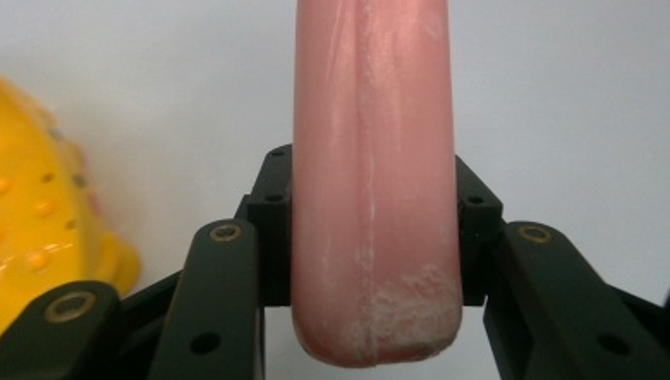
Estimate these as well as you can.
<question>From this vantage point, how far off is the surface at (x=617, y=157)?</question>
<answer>21.4 cm.</answer>
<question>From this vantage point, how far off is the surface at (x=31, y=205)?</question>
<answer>15.3 cm.</answer>
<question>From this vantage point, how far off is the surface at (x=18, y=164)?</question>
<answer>15.4 cm.</answer>
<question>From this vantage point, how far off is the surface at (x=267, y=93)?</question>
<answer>20.0 cm.</answer>
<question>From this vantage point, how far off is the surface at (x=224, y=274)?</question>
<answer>6.5 cm.</answer>
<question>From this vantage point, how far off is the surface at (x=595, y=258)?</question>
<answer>19.8 cm.</answer>
